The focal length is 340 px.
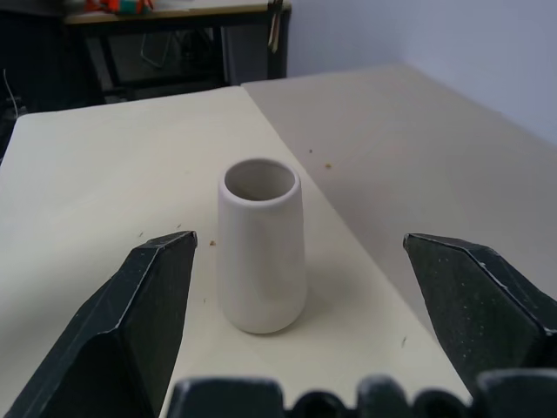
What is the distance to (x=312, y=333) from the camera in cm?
29.4

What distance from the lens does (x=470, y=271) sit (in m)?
0.074

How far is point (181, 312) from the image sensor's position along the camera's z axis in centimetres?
8.9

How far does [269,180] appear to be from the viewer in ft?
0.830

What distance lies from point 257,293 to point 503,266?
20.3 centimetres

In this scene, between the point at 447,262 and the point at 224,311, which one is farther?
the point at 224,311

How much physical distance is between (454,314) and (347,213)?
13.19 inches

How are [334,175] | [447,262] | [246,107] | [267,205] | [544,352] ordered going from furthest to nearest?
[246,107] > [334,175] > [267,205] > [447,262] > [544,352]

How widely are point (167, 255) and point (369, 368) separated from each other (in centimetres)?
24.7

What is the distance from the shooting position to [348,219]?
1.321 feet

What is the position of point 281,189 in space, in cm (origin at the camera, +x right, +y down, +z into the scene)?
(0.5, -1.4, 24.9)

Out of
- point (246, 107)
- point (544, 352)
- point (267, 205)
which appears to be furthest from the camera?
point (246, 107)

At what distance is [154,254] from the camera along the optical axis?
7.5 cm

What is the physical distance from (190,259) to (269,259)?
143mm

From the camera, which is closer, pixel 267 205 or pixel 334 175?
pixel 267 205

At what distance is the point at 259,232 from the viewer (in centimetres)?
22.7

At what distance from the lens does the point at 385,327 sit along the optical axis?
0.989ft

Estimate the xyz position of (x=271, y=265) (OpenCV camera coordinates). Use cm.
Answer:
(-0.3, 4.0, 24.4)

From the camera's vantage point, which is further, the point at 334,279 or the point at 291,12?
the point at 291,12

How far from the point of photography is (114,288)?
65mm

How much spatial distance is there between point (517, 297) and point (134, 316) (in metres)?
0.071

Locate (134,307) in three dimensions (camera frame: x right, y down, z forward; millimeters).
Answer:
(-26, 18, 62)

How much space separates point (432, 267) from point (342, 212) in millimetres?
327
